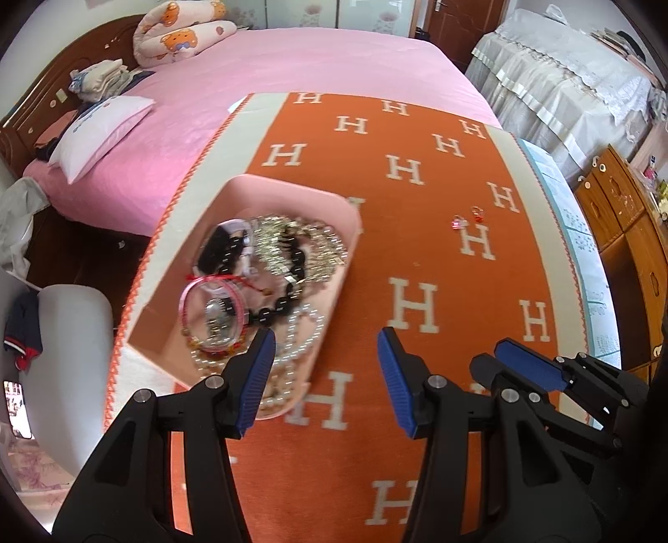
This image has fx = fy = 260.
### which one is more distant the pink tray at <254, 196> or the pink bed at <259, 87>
the pink bed

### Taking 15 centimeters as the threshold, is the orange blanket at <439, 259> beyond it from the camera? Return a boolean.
true

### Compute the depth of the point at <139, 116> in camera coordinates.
57.5 centimeters

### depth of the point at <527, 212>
27.7 centimeters

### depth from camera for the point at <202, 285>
18.8 centimeters

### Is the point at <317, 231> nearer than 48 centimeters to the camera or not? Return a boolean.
true

